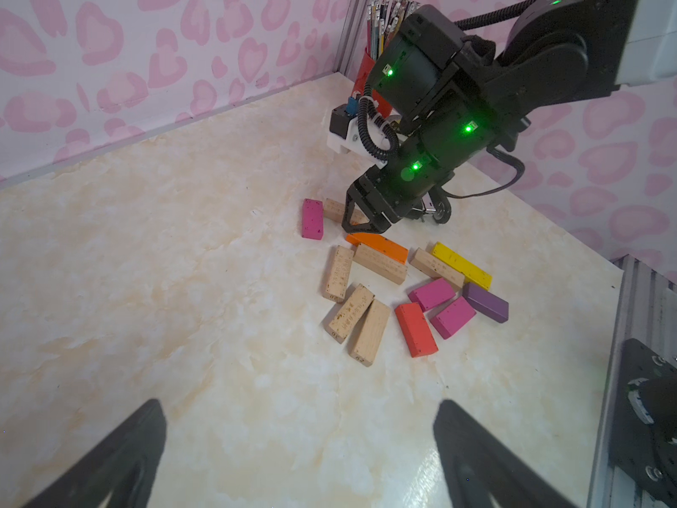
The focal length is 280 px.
**Question:** Rotate the picture 90 degrees clockwise. Does the laid block at pixel column 484, row 302 end up above or below the plain wooden block at pixel column 365, row 348?
**Answer:** Below.

**Question:** If one arm comes in from the left edge of the photo and another from the right, which arm is nearer to the laid block at pixel column 484, row 302, left or right?
**Answer:** Right.

